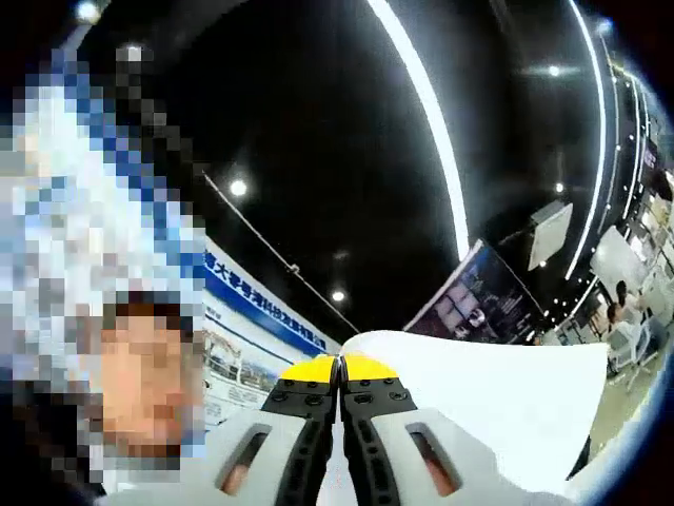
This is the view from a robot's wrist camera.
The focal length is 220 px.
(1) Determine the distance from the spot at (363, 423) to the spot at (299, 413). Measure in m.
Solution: About 0.02 meters.
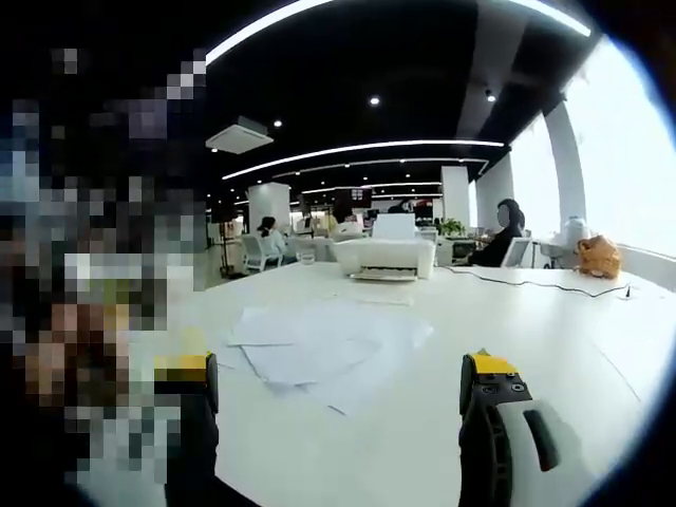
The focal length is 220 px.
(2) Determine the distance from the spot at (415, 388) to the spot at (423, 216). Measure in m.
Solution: About 5.89 meters.
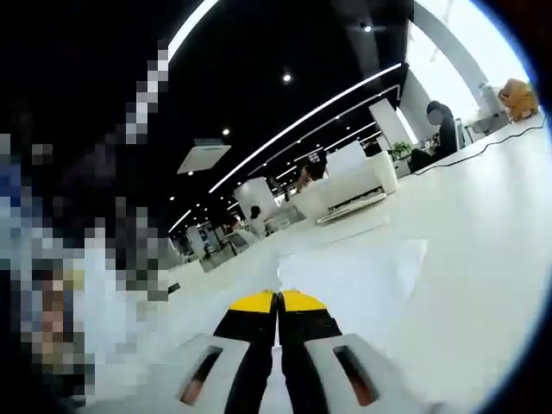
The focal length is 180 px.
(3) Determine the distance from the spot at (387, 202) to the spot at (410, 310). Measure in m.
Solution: About 0.45 meters.
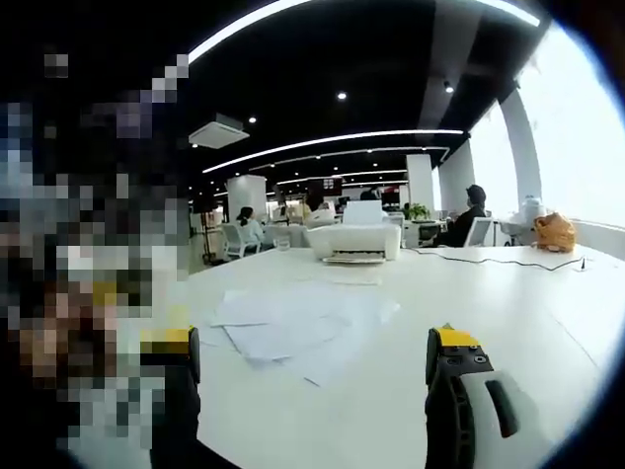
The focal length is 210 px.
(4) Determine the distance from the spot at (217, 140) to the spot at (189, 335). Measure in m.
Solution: About 3.97 meters.
